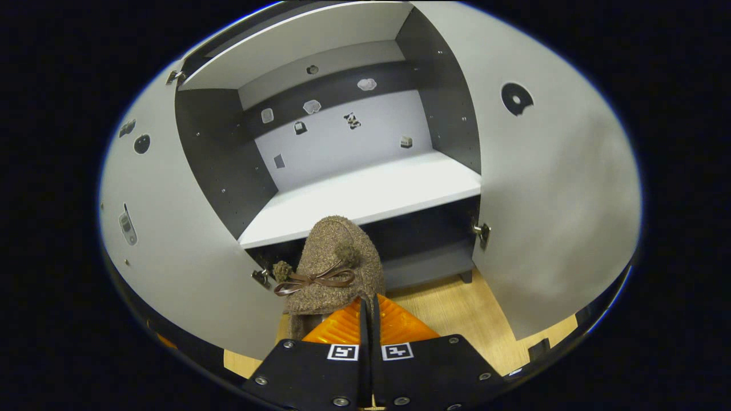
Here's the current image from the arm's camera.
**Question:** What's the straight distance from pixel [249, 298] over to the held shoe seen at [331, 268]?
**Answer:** About 30.3 centimeters apart.

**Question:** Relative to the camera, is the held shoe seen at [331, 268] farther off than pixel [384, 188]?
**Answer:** No.

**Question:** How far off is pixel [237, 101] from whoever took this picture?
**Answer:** Its depth is about 34.2 centimeters.

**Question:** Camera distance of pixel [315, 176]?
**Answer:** Somewhere near 53.7 centimeters.

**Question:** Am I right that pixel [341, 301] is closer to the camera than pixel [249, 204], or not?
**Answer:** Yes.

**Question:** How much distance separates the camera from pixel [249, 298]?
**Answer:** Depth: 28.5 centimeters.

